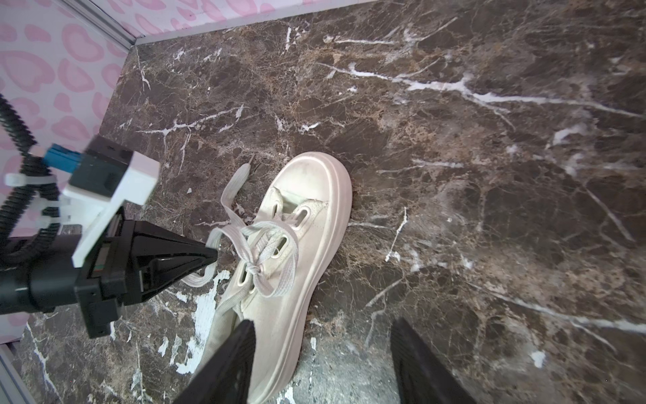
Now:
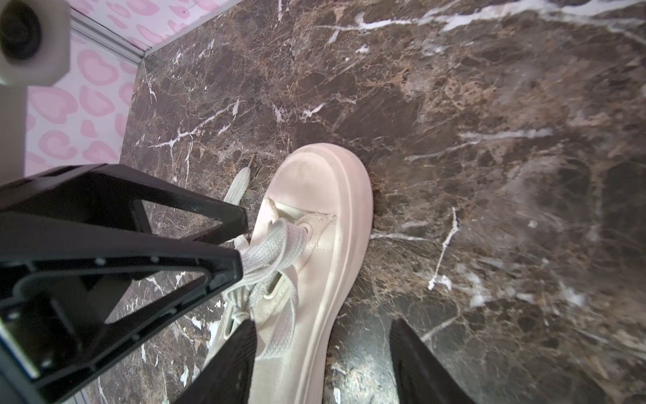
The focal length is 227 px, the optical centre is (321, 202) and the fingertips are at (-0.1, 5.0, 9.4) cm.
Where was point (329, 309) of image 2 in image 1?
[316, 272]
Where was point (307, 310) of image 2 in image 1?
[302, 269]
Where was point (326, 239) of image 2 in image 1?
[320, 219]
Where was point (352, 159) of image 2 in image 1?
[341, 167]
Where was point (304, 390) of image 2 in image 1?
[292, 331]
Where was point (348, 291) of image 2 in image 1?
[329, 262]
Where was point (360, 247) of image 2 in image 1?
[341, 229]
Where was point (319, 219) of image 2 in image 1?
[316, 204]
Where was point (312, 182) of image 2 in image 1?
[313, 178]
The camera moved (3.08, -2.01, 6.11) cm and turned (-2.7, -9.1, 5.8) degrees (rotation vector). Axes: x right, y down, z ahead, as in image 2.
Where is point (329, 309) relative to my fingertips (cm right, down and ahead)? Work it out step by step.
Same point in image 1: (316, 272)
Lens distortion: small
With the camera's turn undone = (316, 272) rotated by (2.7, 9.1, -5.8) degrees = (359, 259)
Parallax in y = 259 - 309 = -50 px
Pixels from centre = 259 - 202 = 57 px
Depth = (focal length · move down - pixels from centre · move ahead) / parallax = (227 · (-2.01) - 57 · 6.11) / (-50) = (-456.27 - 348.27) / (-50) = -804.54 / (-50) = 16.1 cm
Right of the camera ≈ 0.5 cm
Down from the camera ≈ 7.1 cm
From the fingertips = (right, down, depth) - fingertips = (0.5, 7.1, 16.1) - (-0.1, 5.0, 9.4) = (0.6, 2.1, 6.7) cm
Between the fingers? no
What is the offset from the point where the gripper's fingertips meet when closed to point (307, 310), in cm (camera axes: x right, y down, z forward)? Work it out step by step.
Same point in image 1: (302, 269)
Lens distortion: small
With the camera's turn undone = (302, 269) rotated by (2.7, 9.1, -5.8) degrees = (344, 257)
Parallax in y = 257 - 310 = -53 px
Pixels from centre = 257 - 202 = 55 px
Depth = (focal length · move down - pixels from centre · move ahead) / parallax = (227 · (-2.01) - 55 · 6.11) / (-53) = (-456.27 - 336.05) / (-53) = -792.32 / (-53) = 14.9 cm
Right of the camera ≈ -0.9 cm
Down from the camera ≈ 6.6 cm
From the fingertips = (right, down, depth) - fingertips = (-0.9, 6.6, 14.9) - (-0.1, 5.0, 9.4) = (-0.8, 1.6, 5.5) cm
Between the fingers? no
